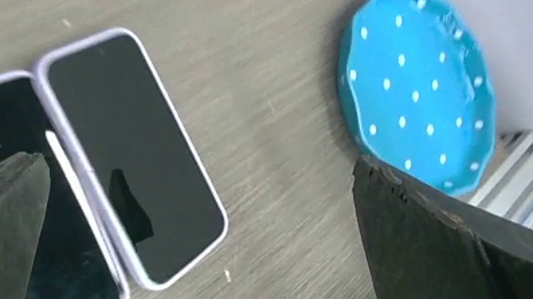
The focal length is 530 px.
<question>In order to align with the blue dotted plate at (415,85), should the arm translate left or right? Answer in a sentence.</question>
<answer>The side of the gripper that the blue dotted plate at (415,85) is on is the right.</answer>
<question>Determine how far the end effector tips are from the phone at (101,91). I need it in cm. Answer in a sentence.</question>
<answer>The gap between the jaw tips and the phone at (101,91) is about 17.9 centimetres.</answer>
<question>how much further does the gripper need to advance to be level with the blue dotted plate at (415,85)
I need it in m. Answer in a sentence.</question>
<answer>The axial distance from the jaws to the blue dotted plate at (415,85) is 0.233 metres.</answer>
